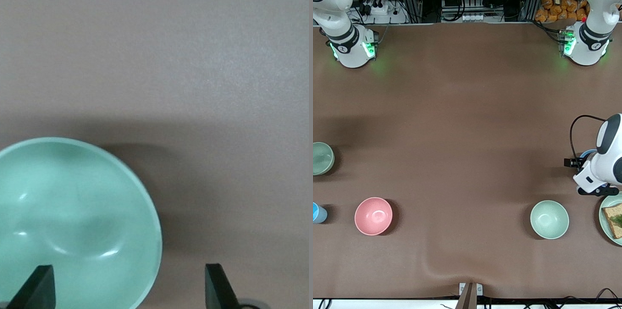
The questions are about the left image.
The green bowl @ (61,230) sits 12 centimetres from the gripper's fingertips.
